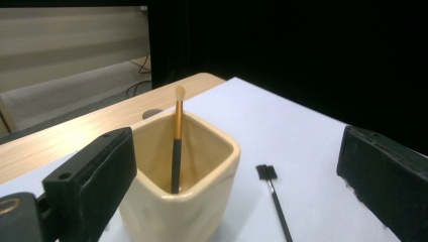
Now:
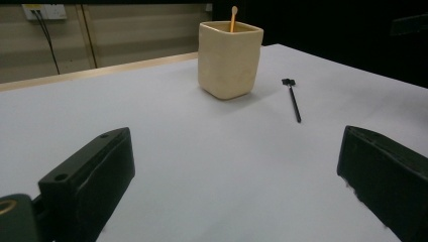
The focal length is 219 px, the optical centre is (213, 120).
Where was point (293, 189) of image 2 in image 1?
out of view
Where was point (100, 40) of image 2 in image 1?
out of view
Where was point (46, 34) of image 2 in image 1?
out of view
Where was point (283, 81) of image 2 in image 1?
[258, 170]
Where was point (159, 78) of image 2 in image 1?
hidden
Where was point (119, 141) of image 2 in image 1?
on the gripper
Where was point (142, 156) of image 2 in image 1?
out of view
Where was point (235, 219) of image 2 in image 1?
out of view
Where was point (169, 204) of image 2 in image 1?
out of view
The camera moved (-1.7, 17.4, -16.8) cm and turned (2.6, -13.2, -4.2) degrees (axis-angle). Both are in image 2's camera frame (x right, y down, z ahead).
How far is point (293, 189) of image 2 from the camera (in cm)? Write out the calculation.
Match in image 1: out of view, so can't triangulate
Depth ≈ 22.1 cm
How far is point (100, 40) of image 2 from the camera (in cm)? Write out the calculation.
Match in image 1: out of view, so can't triangulate
Depth ≈ 135.1 cm
